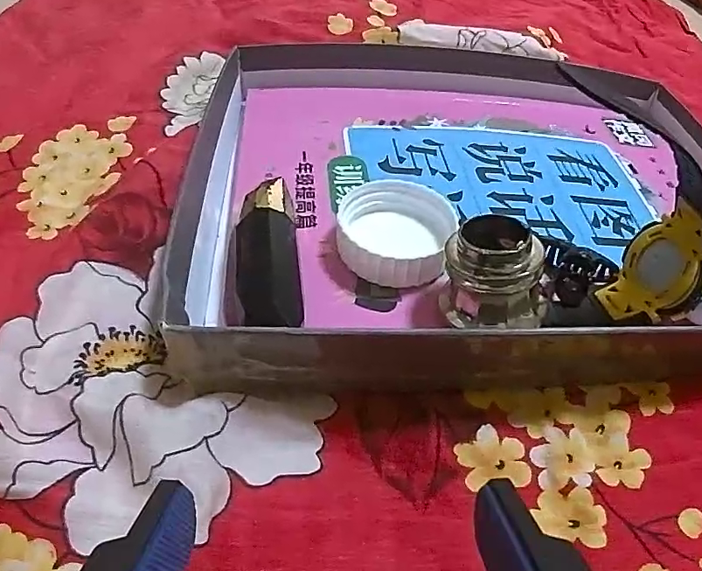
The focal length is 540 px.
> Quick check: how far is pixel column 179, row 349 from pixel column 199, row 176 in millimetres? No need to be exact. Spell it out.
Ninety-two millimetres.
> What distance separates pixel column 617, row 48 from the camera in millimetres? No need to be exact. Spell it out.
Four hundred fifty-eight millimetres.
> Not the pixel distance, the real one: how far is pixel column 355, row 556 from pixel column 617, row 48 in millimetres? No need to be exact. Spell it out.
Five hundred twenty-four millimetres.
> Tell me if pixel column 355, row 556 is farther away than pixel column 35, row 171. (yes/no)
No.
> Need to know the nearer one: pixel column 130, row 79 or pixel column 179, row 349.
Pixel column 179, row 349.
